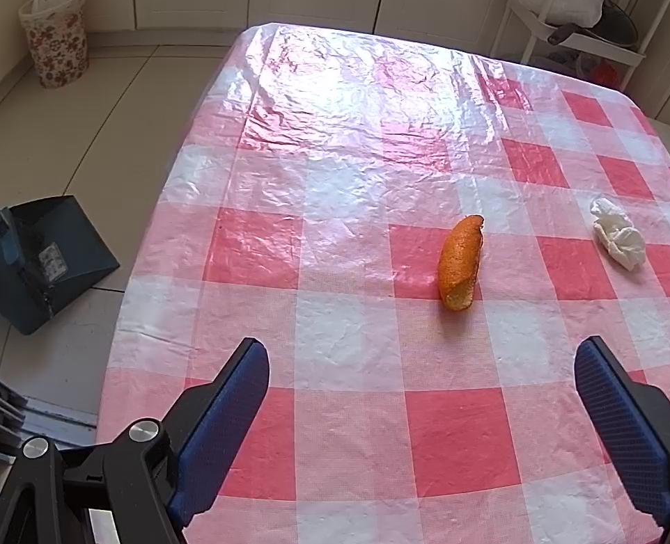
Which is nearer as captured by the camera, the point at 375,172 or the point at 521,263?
the point at 521,263

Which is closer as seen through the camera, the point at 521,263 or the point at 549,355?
the point at 549,355

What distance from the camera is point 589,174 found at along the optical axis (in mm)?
336

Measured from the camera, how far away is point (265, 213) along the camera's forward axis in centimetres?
27.0

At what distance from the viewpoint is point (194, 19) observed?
105.3 centimetres

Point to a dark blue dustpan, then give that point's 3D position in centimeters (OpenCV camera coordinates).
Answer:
[51,263], at (-54.3, 0.0, 68.3)

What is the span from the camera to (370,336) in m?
0.230

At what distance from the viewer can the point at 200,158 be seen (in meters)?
0.290

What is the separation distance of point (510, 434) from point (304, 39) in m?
0.408

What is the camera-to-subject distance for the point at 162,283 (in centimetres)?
23.1

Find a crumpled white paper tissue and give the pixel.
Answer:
[618,235]

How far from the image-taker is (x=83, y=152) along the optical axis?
2.854ft

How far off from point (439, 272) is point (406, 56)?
28.4 centimetres

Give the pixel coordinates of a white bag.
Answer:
(54,33)

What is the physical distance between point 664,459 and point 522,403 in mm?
161

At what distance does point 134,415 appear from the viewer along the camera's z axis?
187mm

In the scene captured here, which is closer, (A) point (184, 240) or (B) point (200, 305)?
(B) point (200, 305)

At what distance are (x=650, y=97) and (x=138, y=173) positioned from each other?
1.296 meters

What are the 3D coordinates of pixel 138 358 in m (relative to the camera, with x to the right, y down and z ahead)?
(-0.103, 0.046, 0.204)

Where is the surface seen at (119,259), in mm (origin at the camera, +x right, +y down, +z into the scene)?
(-407, -14, 733)
